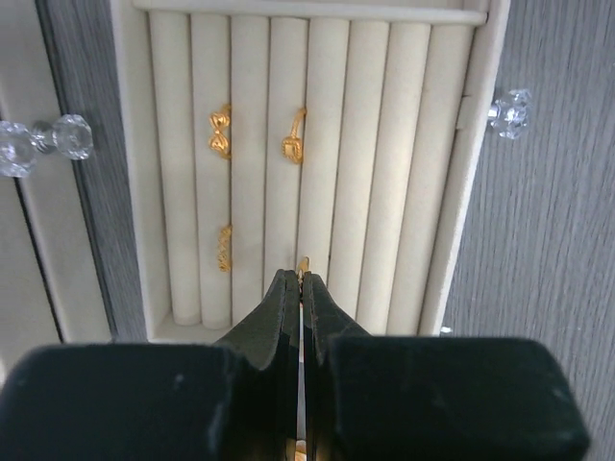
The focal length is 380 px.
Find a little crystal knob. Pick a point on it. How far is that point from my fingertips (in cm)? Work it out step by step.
Where the fingertips would meet: at (299, 278), depth ~ 14.9 cm
Little crystal knob: at (511, 109), depth ~ 13.8 cm
Forward = object depth - fingertip depth = 13.8 - 14.9 = -1.1 cm
Right of the fingertips ~ 7.8 cm
Down from the fingertips ~ -6.3 cm
Total distance = sqrt(forward**2 + right**2 + down**2) = sqrt((-1.1)**2 + 7.8**2 + (-6.3)**2) = 10.1 cm
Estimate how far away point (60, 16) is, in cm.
15.9
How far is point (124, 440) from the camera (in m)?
0.029
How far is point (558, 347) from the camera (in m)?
0.190
